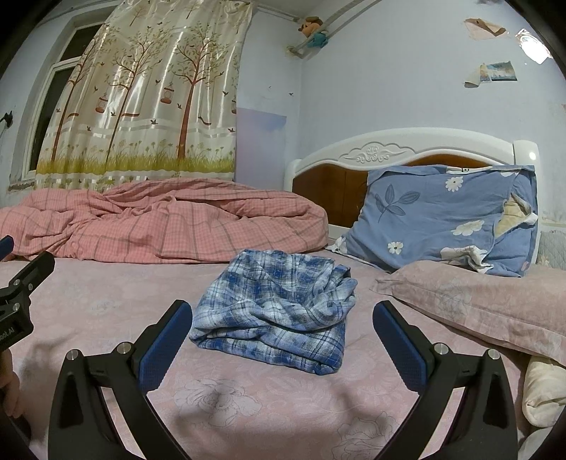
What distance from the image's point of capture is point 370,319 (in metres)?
0.33

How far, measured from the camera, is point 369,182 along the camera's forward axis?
2.671ft

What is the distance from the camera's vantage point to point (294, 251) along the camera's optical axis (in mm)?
693

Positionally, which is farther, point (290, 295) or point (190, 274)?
point (190, 274)

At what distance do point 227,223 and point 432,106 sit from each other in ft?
3.08

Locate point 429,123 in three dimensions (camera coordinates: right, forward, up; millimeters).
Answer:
(596, 635, 463)

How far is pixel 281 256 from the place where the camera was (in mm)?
367

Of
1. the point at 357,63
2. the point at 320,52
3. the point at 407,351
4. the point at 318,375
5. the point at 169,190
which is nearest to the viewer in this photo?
the point at 407,351

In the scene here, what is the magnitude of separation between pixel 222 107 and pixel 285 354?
54.80 inches

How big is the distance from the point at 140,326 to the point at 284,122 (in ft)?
5.13

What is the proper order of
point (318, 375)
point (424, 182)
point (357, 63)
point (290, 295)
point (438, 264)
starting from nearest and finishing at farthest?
1. point (318, 375)
2. point (290, 295)
3. point (438, 264)
4. point (424, 182)
5. point (357, 63)

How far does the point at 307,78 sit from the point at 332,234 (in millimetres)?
1260

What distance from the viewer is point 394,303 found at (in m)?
0.38

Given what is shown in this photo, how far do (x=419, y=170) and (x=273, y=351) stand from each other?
0.73 m

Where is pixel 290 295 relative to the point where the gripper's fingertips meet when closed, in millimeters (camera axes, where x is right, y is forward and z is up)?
(10, 171, -44)

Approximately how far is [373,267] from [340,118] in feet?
3.02

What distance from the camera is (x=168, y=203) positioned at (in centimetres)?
63.4

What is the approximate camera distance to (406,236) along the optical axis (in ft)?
1.87

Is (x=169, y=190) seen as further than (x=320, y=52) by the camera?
No

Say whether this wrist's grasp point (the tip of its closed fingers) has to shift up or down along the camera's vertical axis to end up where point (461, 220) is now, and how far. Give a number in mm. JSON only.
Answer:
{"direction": "up", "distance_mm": 87}

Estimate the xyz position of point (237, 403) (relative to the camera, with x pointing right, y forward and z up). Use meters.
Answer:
(-0.043, 0.163, -0.160)

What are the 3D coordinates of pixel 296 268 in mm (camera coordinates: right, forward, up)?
(22, 345, -48)

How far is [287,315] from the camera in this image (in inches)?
9.33

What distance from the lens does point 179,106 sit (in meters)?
1.02

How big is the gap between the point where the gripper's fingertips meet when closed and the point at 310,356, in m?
0.13

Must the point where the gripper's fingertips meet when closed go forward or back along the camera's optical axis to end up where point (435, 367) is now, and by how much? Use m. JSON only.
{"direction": "back", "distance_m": 0.075}
